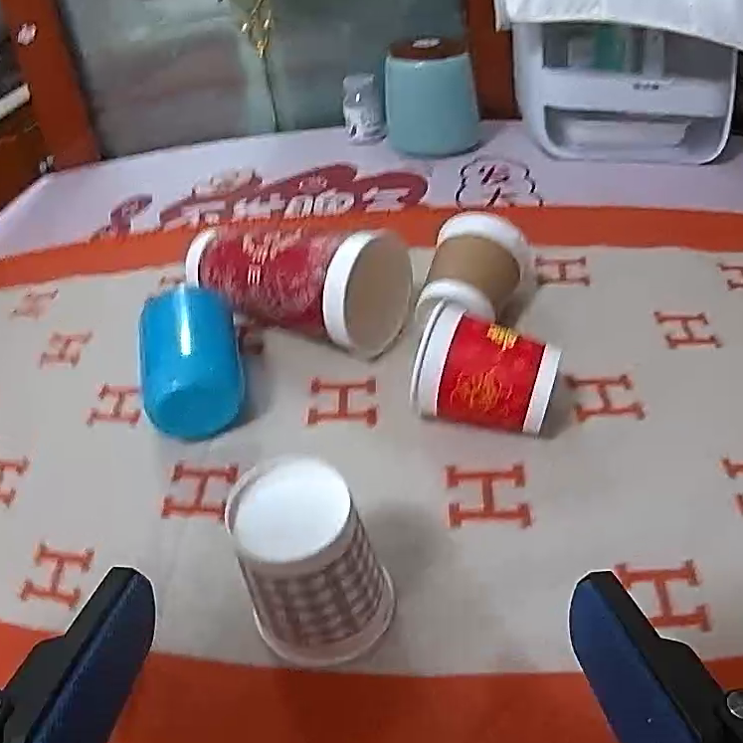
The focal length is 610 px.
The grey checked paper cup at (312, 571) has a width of 6 centimeters.
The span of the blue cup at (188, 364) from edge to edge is 7 centimeters.
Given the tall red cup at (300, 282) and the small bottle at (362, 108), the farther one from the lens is the small bottle.
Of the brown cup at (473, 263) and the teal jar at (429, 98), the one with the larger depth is the teal jar.
